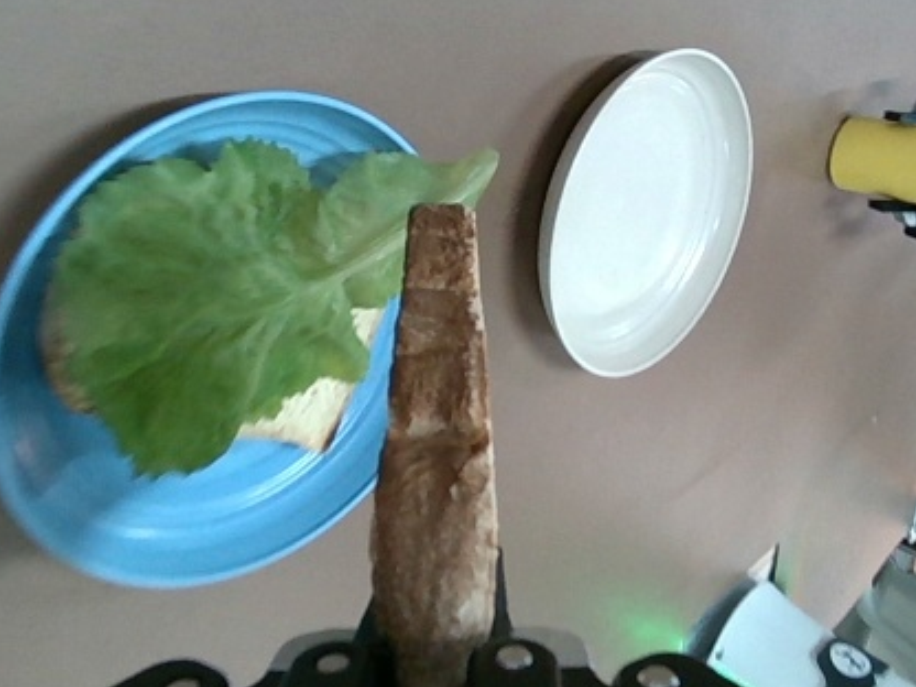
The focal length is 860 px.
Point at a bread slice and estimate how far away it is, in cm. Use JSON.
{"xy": [437, 507], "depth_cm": 13.2}
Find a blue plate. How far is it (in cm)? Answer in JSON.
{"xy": [208, 527], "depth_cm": 35.2}
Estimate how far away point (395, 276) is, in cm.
34.4
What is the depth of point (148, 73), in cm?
29.6
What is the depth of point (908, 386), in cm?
115.5
